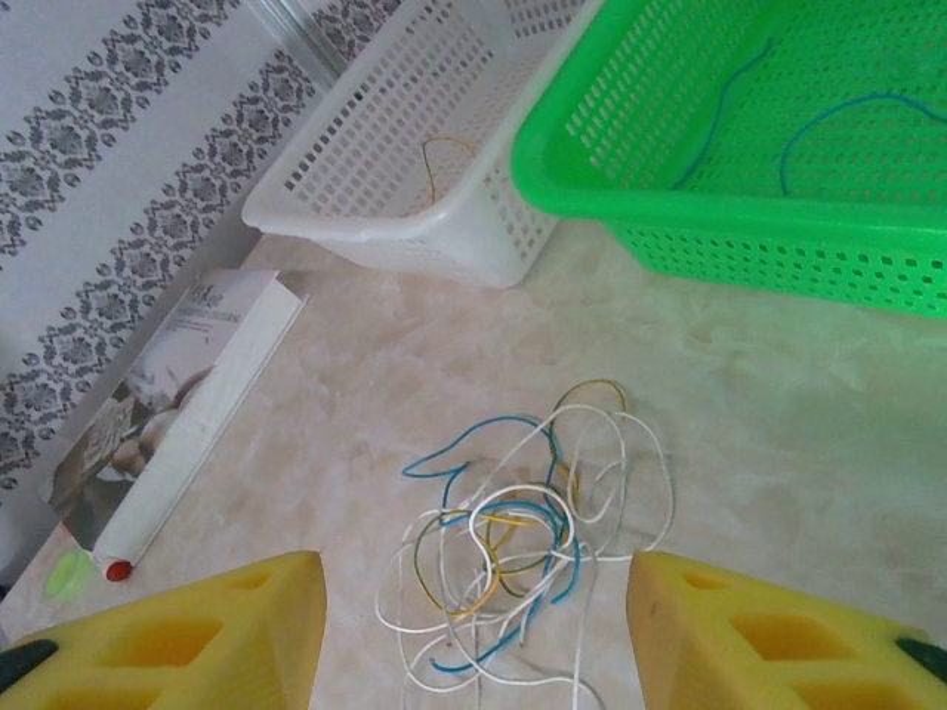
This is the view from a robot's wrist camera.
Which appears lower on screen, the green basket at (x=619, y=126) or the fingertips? The fingertips.
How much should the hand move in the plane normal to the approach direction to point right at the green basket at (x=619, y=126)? 3.3 in right, 1.9 in up.
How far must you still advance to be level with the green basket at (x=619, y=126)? 11.4 in.
